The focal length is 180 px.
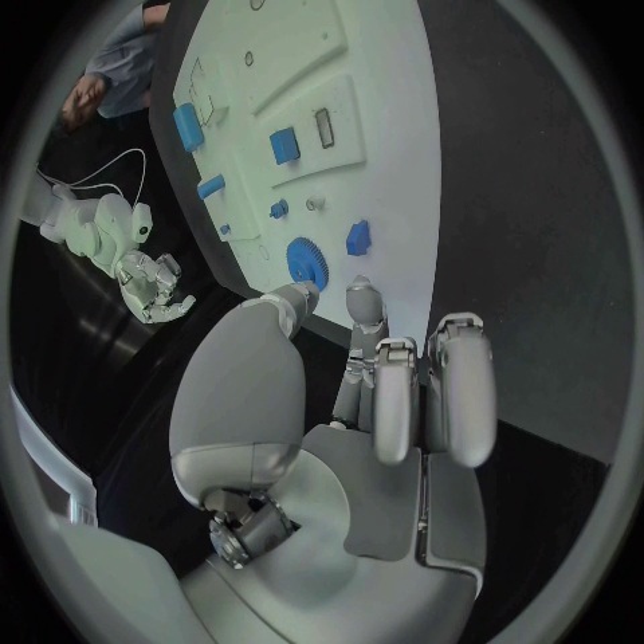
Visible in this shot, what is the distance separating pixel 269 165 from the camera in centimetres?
16.2

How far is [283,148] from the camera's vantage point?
121 mm

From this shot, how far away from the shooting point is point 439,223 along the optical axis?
11.2cm

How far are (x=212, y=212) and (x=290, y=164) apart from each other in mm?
237

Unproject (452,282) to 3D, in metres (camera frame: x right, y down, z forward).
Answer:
(0.107, -0.027, 0.130)

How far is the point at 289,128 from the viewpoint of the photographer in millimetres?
121

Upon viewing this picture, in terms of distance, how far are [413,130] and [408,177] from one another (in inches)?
1.08

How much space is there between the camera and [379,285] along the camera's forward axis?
0.18 metres

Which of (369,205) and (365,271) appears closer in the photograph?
(369,205)

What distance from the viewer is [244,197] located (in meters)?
0.22

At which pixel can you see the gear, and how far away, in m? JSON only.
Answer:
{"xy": [305, 259], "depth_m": 0.209}

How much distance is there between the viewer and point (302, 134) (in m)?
0.12

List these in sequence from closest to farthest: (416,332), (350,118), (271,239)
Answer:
(350,118), (416,332), (271,239)

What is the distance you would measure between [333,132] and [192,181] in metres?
0.40

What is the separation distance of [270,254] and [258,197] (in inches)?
3.09

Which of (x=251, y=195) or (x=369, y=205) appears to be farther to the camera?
(x=251, y=195)

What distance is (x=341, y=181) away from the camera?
13.8 centimetres

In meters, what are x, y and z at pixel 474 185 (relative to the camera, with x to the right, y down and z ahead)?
(0.097, -0.071, 0.082)
